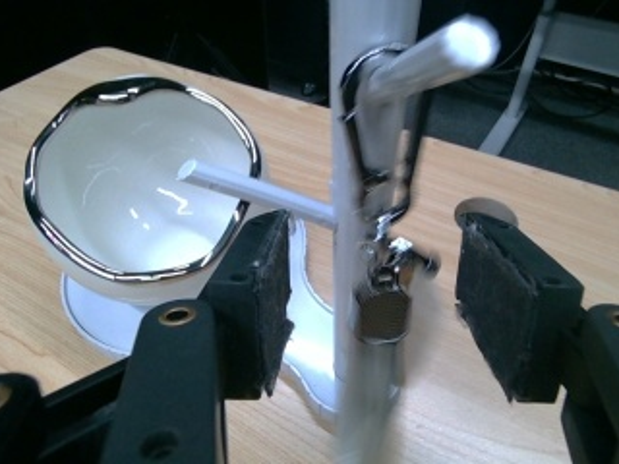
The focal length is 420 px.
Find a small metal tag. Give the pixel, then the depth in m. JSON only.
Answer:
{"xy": [382, 308], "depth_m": 0.121}

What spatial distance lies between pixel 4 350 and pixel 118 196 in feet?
0.39

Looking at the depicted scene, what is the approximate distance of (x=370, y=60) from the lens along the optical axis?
9.0 centimetres

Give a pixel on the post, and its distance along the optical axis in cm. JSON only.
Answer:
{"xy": [362, 116], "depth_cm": 10.0}

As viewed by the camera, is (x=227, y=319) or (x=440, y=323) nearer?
(x=227, y=319)

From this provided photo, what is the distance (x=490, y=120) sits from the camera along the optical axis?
60.62 inches

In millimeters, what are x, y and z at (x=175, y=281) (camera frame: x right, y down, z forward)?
(-69, 26, 223)

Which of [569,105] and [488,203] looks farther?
[569,105]

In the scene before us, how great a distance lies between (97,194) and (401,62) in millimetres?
246

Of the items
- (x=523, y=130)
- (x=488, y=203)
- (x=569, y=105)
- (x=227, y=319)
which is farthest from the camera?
(x=569, y=105)

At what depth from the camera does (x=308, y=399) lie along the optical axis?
23.8 cm

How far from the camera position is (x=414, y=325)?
0.27m

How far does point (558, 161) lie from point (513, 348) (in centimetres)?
153.3

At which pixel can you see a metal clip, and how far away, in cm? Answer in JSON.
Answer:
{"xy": [383, 260], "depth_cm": 12.0}

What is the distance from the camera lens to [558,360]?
0.07 metres

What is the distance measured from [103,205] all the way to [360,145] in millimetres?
221

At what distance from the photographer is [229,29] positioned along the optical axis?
56.91 inches

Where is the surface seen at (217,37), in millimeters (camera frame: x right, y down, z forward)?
(-307, -656, 1437)

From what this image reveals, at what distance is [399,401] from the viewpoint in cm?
23.4

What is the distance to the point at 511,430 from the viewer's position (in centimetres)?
21.8
